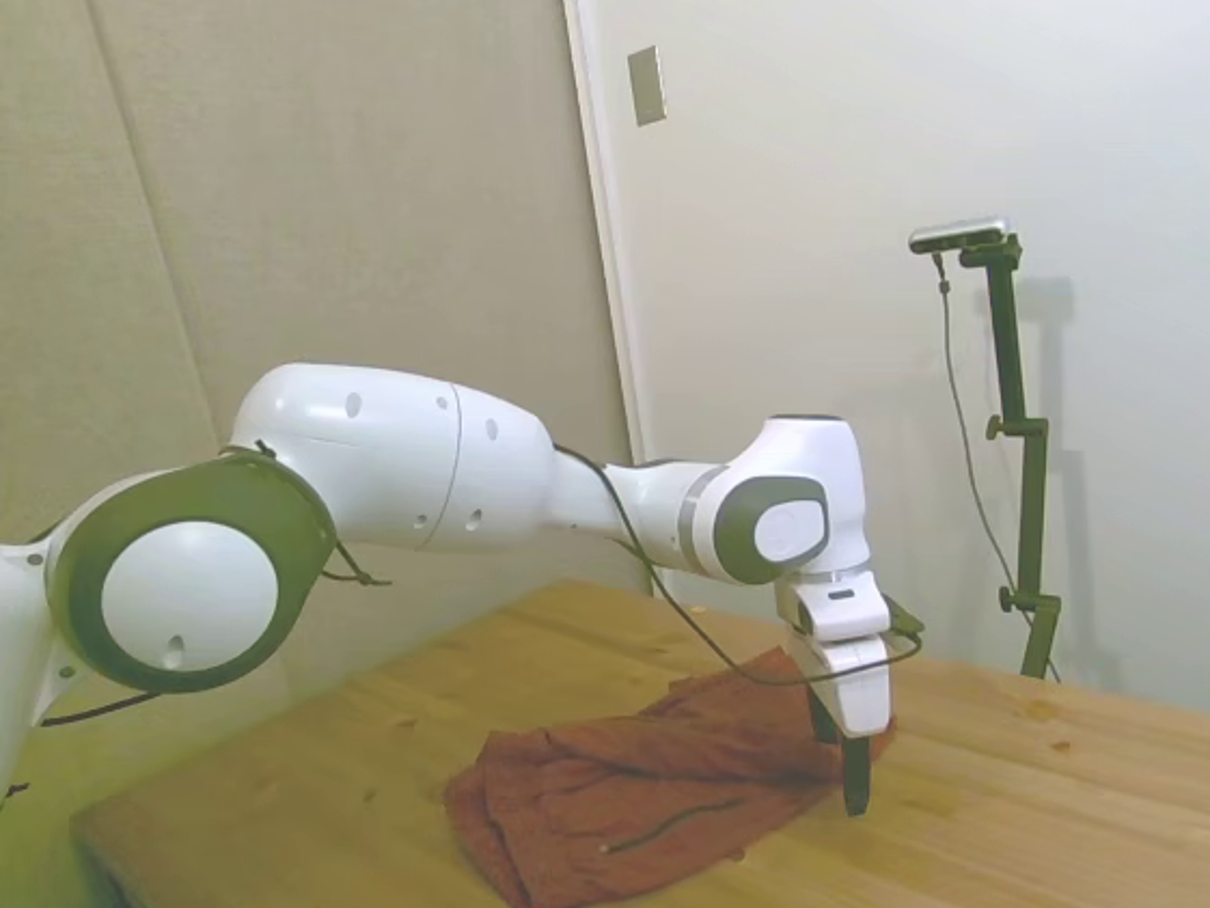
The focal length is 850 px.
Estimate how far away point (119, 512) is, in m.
0.373
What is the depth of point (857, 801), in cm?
73.3
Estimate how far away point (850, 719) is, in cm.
66.6
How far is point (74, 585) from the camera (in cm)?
35.9
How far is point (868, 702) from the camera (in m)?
0.666
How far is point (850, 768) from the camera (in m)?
0.721
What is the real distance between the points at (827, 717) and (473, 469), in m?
0.472
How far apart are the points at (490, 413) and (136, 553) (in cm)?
20.5
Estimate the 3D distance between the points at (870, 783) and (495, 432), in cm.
45.4
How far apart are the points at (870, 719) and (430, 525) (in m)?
0.376
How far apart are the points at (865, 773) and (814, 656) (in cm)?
10.6
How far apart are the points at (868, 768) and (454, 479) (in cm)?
44.1
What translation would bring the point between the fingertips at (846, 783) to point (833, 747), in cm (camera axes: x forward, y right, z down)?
3.7, -0.6, -2.3
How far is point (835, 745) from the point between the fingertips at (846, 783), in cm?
4.4
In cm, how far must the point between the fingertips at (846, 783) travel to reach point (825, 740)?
4.8
